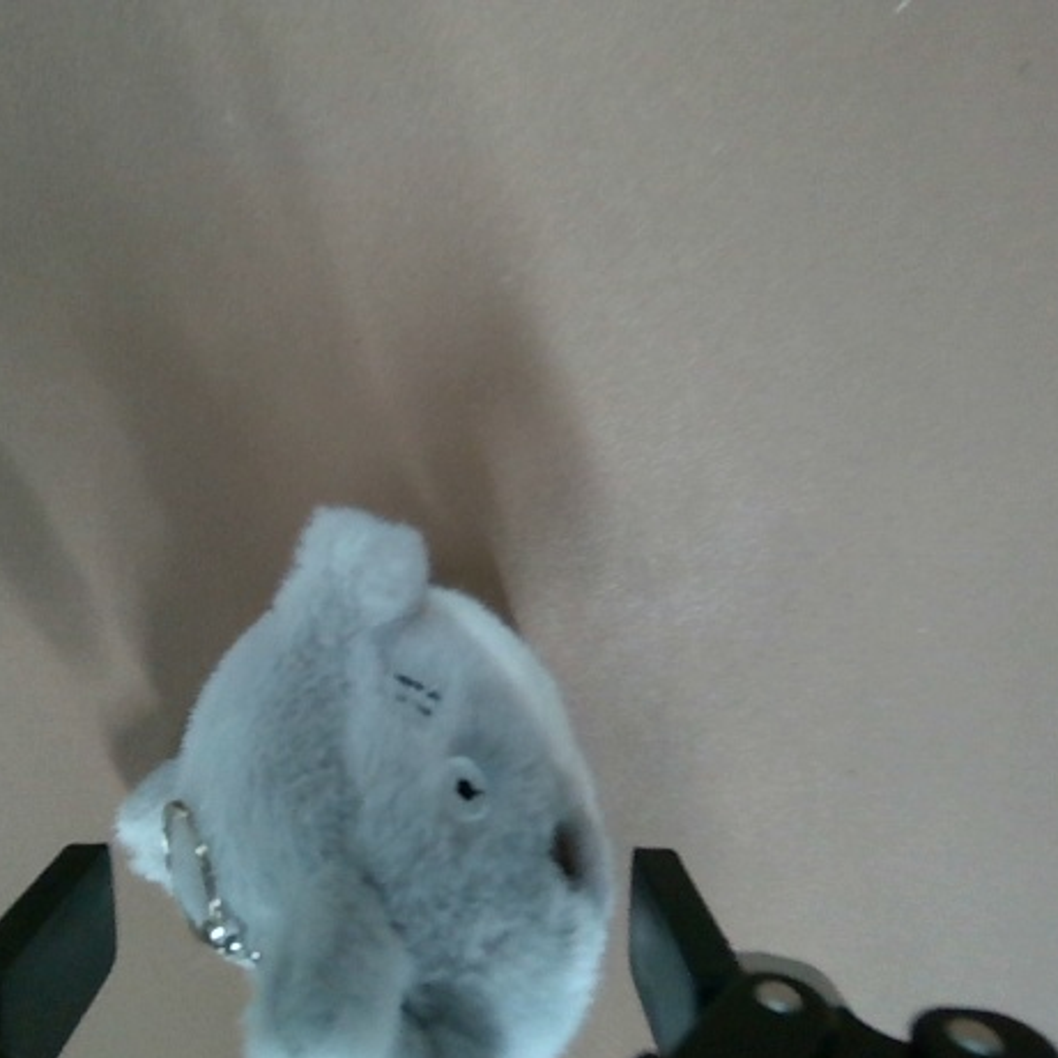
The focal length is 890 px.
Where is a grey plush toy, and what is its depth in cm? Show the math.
Position in the image: (373, 817)
Endpoints: (192, 711), (597, 977)
Span in pixels = √((597 - 192)² + (977 - 711)²) = 485 px
True span ≈ 7.7 cm
Distance from the camera = focal length × true span / span in pixels = 890 × 7.7 / 485 = 14.1 cm
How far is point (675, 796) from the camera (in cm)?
21.2
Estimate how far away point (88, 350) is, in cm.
16.5
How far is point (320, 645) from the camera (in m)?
0.136
